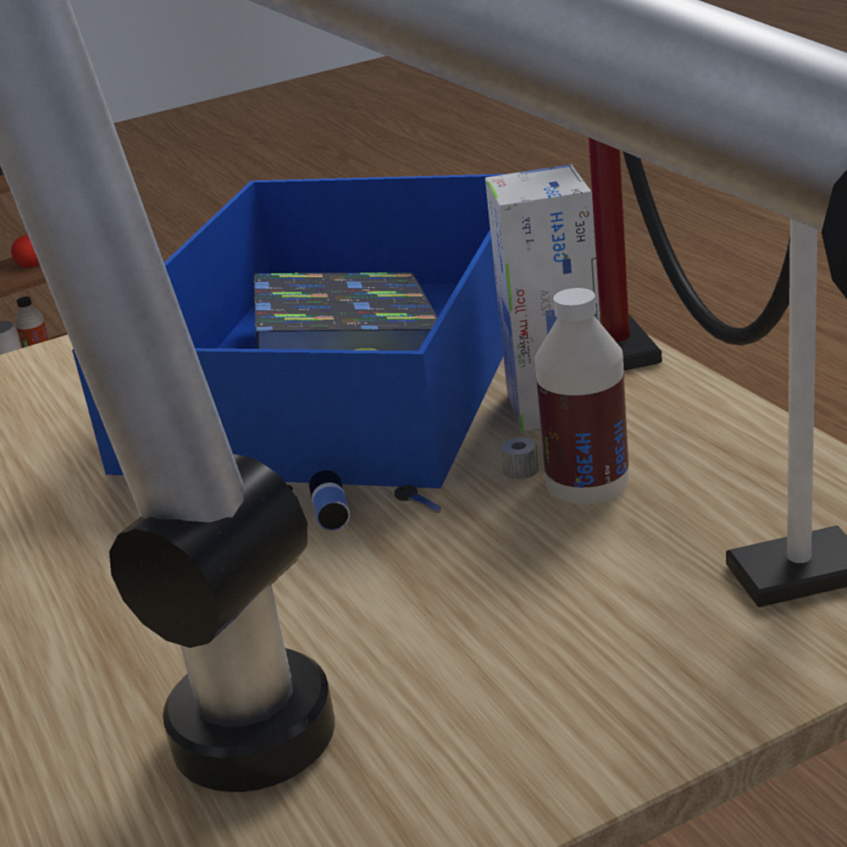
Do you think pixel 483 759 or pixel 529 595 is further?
pixel 529 595

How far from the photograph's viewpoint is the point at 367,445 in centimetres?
109.1

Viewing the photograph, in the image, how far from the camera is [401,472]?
3.595 ft

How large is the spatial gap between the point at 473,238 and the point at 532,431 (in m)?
0.33

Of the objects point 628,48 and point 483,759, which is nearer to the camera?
point 628,48

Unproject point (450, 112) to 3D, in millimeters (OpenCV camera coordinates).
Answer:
(100, -1165, 5133)

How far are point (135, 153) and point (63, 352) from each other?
391.7cm

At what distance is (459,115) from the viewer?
5080mm

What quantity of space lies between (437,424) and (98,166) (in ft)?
1.48

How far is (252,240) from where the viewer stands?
57.09 inches

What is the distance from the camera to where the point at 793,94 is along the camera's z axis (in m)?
0.47

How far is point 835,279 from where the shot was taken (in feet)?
1.53

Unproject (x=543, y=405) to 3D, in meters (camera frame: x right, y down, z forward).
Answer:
(0.090, -0.014, 1.028)

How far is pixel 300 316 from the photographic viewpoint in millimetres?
1217

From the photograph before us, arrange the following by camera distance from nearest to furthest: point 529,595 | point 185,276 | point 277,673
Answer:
1. point 277,673
2. point 529,595
3. point 185,276

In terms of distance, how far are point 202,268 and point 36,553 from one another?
1.222 feet

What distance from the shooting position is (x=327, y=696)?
2.748 feet
